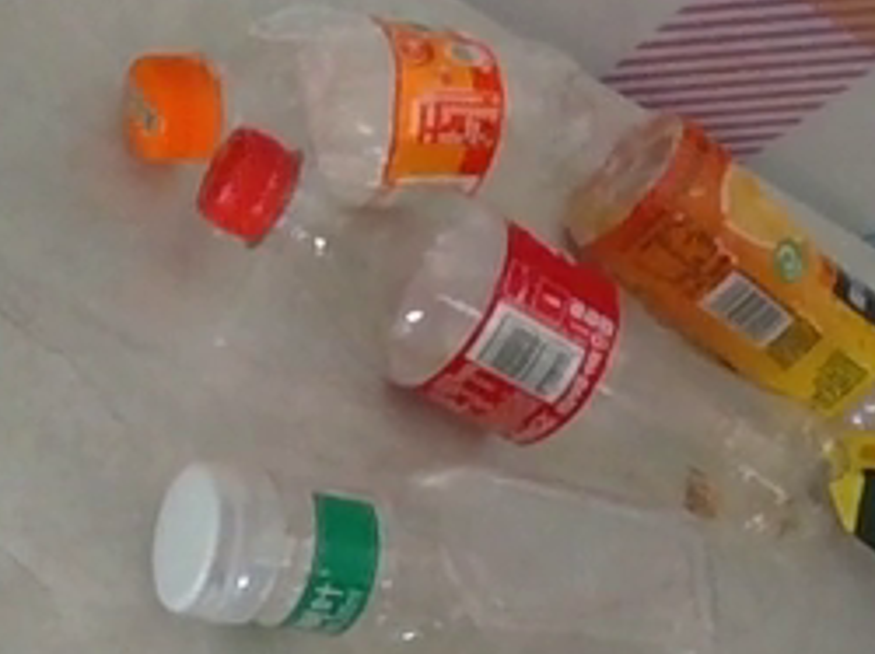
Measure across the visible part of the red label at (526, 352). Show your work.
Physical size ≈ 5.7 cm
Endpoints: (485, 427), (575, 265)
Apparent size = √((575 − 485)² + (427 − 265)²) = 185 px
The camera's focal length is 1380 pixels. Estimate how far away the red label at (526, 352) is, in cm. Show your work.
Distance = focal length × physical size ÷ apparent size = 1380 × 5.7 ÷ 185 = 42.5 cm
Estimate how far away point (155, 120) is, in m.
0.393
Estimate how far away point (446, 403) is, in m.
0.426
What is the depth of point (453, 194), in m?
0.438
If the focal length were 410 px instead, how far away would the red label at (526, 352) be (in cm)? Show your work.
Distance = focal length × physical size ÷ apparent size = 410 × 5.7 ÷ 185 = 12.6 cm
